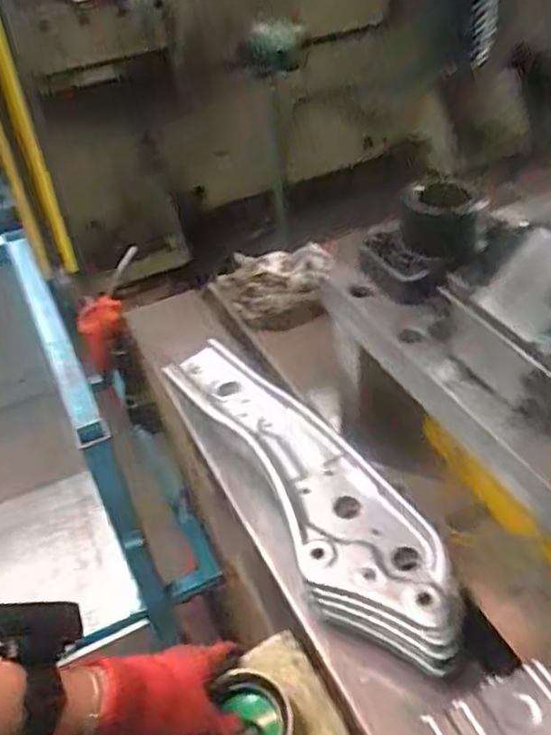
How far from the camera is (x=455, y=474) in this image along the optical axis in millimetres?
650

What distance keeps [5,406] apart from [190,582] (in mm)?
595

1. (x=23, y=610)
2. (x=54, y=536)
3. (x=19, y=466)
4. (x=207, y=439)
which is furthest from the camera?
(x=19, y=466)

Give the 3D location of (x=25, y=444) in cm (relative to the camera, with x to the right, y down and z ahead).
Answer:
(-52.0, 16.0, 140.4)

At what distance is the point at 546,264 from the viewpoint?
0.459m

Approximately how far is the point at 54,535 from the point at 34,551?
0.044 metres

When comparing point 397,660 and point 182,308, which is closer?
point 397,660

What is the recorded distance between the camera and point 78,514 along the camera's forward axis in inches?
49.67

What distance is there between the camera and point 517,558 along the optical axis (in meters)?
0.590

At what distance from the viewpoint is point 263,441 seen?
28.09 inches

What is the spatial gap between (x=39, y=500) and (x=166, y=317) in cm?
51.9

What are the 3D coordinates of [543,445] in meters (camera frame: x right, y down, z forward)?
(0.194, 0.056, 0.485)

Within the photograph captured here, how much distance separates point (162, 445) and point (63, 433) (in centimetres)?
28.8

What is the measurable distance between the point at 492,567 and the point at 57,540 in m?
0.891

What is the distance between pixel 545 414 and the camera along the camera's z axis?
456 millimetres

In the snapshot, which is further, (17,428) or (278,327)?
(17,428)

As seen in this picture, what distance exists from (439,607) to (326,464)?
0.600 ft

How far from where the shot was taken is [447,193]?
0.621 m

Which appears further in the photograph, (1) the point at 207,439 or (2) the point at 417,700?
(1) the point at 207,439

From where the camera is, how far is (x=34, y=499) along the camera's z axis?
1286 mm

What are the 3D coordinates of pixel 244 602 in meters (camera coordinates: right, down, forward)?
(-0.051, 0.392, 1.118)

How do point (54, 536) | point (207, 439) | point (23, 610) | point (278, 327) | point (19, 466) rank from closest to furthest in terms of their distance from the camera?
1. point (23, 610)
2. point (207, 439)
3. point (278, 327)
4. point (54, 536)
5. point (19, 466)

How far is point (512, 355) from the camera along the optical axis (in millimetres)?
469
